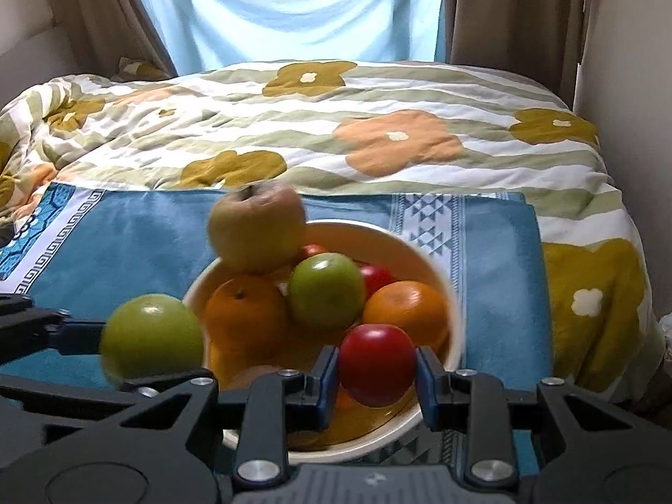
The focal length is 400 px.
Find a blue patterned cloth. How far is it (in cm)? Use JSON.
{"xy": [91, 249], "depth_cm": 37.5}
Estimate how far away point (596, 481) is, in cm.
4.9
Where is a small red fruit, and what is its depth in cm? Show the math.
Location: (375, 356)
Opposite edges: (377, 324), (377, 407)
Span in pixels = 407 - 324 = 83 px
Real span ≈ 3.0 cm
Distance = focal length · real span / span in pixels = 400 · 3.0 / 83 = 14.5 cm
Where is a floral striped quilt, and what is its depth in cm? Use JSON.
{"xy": [325, 127], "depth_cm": 91.8}
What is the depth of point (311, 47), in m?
1.480
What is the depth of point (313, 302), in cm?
25.3
